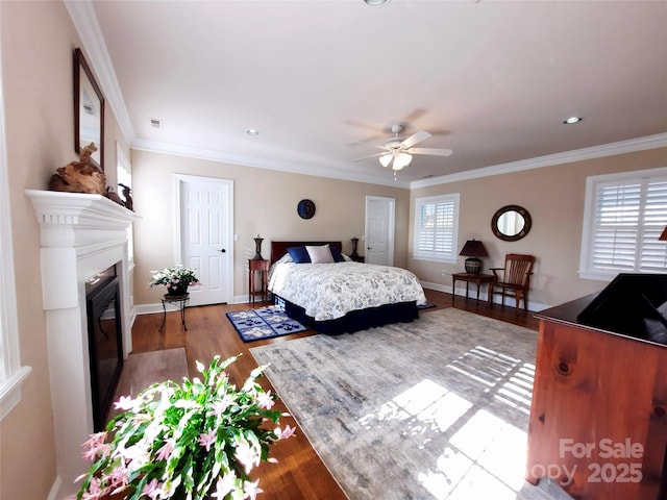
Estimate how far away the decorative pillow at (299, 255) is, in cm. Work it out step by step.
Opposite edges: (287, 253), (308, 253)
Physical size ≈ 36.1 cm
Apparent size = 308 - 287 = 21 px
Focal length ≈ 270 px
Distance from the camera = focal length × physical size / apparent size = 270 × 36.1 / 21 = 464.1 cm
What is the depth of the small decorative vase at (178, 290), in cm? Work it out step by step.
Opposite edges: (166, 293), (187, 289)
Physical size ≈ 27.1 cm
Apparent size = √((187 - 166)² + (293 - 289)²) = 21 px
Distance from the camera = focal length × physical size / apparent size = 270 × 27.1 / 21 = 348.4 cm
